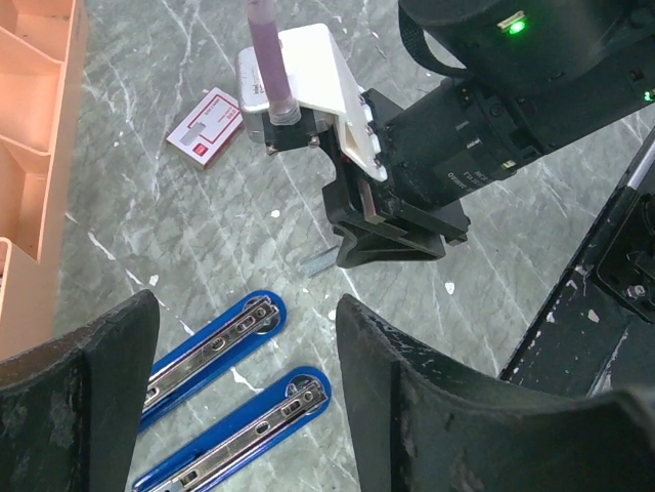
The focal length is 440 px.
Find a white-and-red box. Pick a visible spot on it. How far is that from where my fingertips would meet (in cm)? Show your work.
Where the fingertips would meet: at (245, 300), depth ≈ 14.9 cm
White-and-red box: at (206, 130), depth ≈ 37.3 cm
Forward = object depth − fingertip depth = 37.3 − 14.9 = 22.4 cm
Right of the fingertips ≈ -4.3 cm
Down from the fingertips ≈ -11.7 cm
Total distance = √(forward² + right² + down²) = √(22.4² + (-4.3)² + (-11.7)²) = 25.6 cm
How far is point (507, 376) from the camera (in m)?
0.355
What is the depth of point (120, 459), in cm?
10.9
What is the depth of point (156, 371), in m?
0.313
